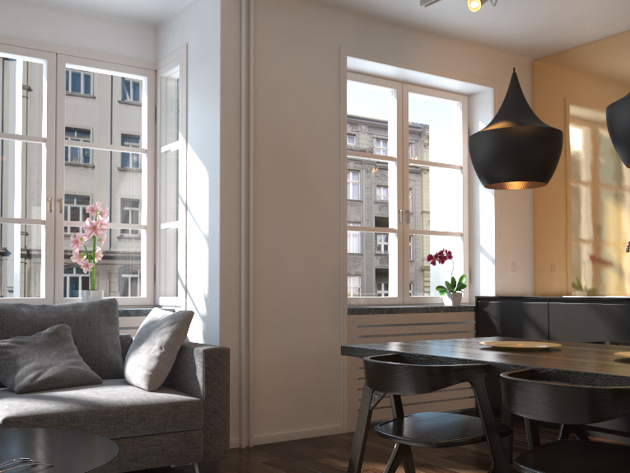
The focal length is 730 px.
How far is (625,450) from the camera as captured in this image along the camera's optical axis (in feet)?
7.96

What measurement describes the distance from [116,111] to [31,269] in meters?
13.1

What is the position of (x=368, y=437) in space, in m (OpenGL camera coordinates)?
(0.34, -1.27, -4.57)

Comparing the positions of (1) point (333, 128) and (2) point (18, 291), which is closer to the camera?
(1) point (333, 128)

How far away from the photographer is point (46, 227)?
4623mm

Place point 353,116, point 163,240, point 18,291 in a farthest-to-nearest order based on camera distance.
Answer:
1. point 353,116
2. point 18,291
3. point 163,240

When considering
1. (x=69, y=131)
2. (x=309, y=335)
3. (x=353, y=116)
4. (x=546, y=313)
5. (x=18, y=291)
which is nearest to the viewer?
(x=309, y=335)

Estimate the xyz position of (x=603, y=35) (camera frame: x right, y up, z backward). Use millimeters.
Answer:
(2104, 1462, -5468)

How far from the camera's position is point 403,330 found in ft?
16.6

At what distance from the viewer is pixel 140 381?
3609mm

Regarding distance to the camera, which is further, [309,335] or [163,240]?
[163,240]

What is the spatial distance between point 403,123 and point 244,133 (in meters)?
1.57

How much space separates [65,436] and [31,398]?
1.16 m

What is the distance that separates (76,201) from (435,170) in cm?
3621

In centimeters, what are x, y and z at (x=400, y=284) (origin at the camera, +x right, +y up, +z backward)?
(63, -36, -539)

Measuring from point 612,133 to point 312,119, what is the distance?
2.26m

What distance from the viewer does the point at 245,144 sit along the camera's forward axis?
14.4ft

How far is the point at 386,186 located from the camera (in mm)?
60390

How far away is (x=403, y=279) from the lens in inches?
214

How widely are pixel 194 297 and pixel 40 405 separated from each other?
147 centimetres

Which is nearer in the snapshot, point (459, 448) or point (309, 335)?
point (459, 448)

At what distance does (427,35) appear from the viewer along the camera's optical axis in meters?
5.36

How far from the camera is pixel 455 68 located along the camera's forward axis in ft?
18.1
